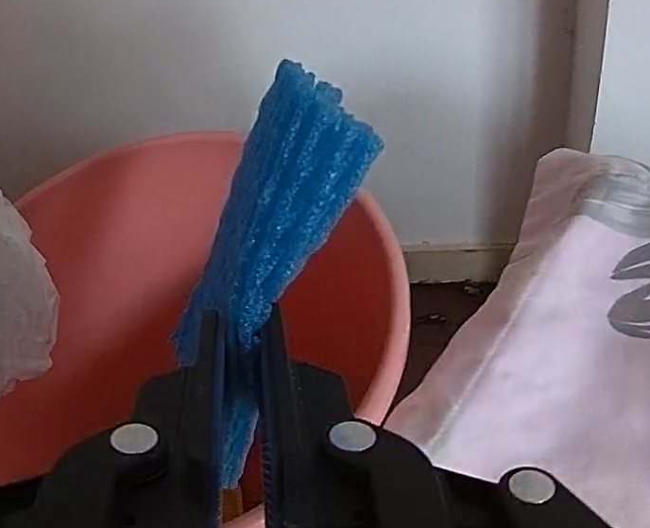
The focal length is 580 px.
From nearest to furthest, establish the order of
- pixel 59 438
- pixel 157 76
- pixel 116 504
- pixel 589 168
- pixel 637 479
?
pixel 116 504 < pixel 637 479 < pixel 589 168 < pixel 59 438 < pixel 157 76

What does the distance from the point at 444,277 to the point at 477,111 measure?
29.2 centimetres

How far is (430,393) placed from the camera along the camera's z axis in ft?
0.721

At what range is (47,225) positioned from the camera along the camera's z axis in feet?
0.968

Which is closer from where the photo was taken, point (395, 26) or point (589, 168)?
point (589, 168)

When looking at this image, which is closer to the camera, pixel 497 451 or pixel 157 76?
pixel 497 451

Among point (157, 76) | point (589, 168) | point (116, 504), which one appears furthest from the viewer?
point (157, 76)

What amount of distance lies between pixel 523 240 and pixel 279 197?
216 millimetres

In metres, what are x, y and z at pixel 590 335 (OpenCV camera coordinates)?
(0.114, 0.034, 0.231)

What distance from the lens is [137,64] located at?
634 millimetres

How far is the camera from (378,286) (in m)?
0.240

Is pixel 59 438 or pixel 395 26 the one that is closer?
pixel 59 438

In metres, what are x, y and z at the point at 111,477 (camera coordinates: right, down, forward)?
(-0.028, 0.031, 0.073)

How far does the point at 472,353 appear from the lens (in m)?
0.228

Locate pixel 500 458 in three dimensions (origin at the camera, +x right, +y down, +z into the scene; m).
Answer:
(0.067, 0.074, 0.203)

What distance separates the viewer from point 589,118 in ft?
1.715

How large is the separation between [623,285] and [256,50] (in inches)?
19.27

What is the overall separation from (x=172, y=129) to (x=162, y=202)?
1.363ft

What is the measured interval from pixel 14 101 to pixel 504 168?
65.9cm

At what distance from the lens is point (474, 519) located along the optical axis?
7.8 cm

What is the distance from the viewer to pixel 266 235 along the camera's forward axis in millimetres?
107

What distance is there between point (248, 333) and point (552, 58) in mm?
581

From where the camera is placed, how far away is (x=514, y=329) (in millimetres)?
231
